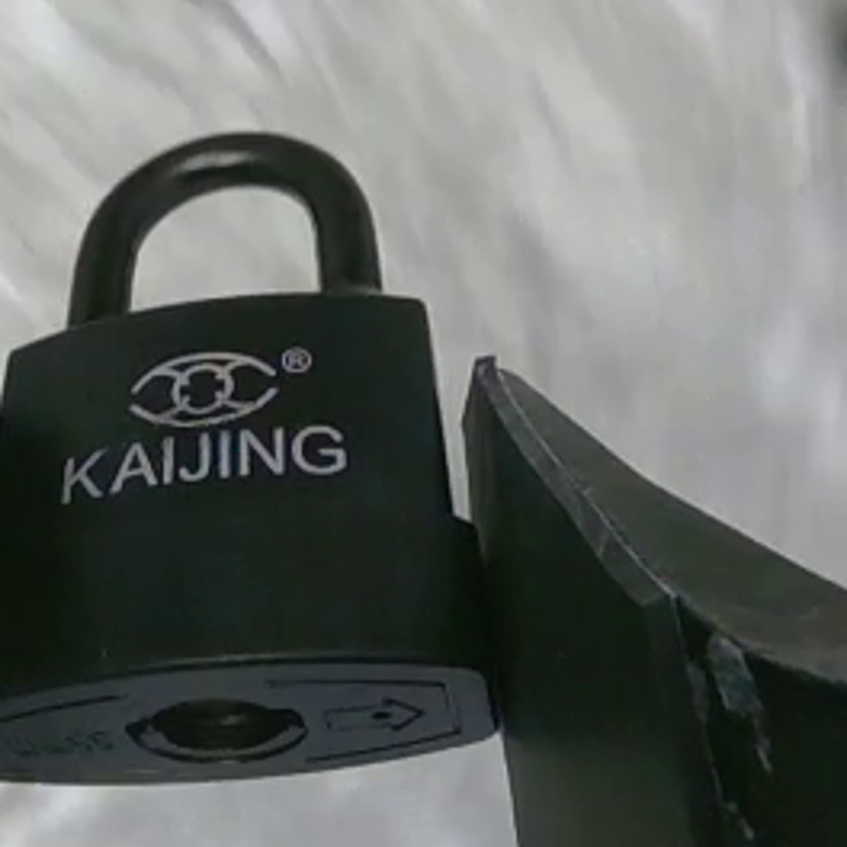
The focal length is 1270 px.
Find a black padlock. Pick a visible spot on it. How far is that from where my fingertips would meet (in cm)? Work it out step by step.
Where the fingertips would meet: at (219, 397), depth: about 14.9 cm
Black padlock: at (222, 582), depth: about 11.7 cm
Ahead = object depth - fingertip depth = 11.7 - 14.9 = -3.2 cm
Right of the fingertips: about 0.1 cm
Down from the fingertips: about 1.3 cm
Total distance = sqrt(ahead^2 + right^2 + down^2) = sqrt((-3.2)^2 + 0.1^2 + 1.3^2) = 3.5 cm
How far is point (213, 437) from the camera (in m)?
0.126
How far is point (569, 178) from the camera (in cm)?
27.4
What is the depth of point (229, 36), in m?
0.264
